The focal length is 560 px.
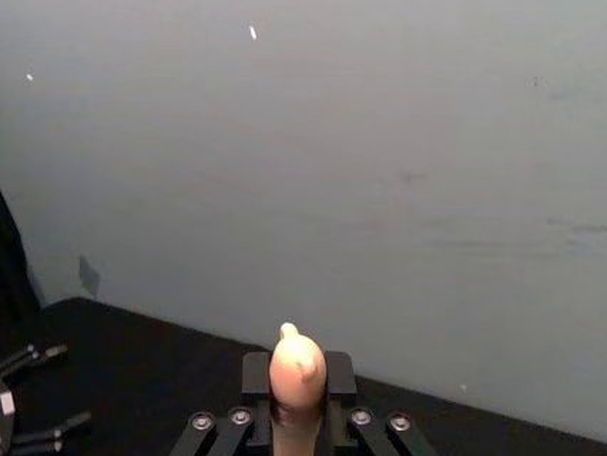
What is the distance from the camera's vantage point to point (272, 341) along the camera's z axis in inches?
26.10

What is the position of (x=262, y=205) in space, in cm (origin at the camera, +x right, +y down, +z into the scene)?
(-4.2, -2.3, 57.7)

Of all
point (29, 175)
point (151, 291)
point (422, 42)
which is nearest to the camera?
point (422, 42)

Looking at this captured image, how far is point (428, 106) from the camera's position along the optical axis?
0.422 meters

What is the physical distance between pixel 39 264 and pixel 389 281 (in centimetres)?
73.7

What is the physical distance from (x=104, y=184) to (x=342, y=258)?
1.249 feet

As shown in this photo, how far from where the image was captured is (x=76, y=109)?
71.2 centimetres

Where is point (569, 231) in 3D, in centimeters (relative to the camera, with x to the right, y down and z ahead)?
(18.5, 0.2, 40.2)

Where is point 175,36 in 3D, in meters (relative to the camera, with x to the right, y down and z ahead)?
(-0.129, -0.194, 0.549)

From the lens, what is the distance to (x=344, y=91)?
0.460 m

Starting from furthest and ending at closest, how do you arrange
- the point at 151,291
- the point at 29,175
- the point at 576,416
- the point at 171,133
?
the point at 29,175 > the point at 151,291 > the point at 171,133 > the point at 576,416

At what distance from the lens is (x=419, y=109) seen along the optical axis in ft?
1.402

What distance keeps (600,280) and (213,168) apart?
375 mm

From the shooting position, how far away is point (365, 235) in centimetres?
51.2

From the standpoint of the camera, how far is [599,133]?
36.2 cm

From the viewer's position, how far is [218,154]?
0.585 metres

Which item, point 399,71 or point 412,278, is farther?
point 412,278

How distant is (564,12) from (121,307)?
2.400 feet

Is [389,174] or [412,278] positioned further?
[412,278]

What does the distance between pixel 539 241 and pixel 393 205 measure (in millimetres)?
117

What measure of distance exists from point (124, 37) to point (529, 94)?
0.429 meters

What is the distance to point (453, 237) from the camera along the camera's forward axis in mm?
459
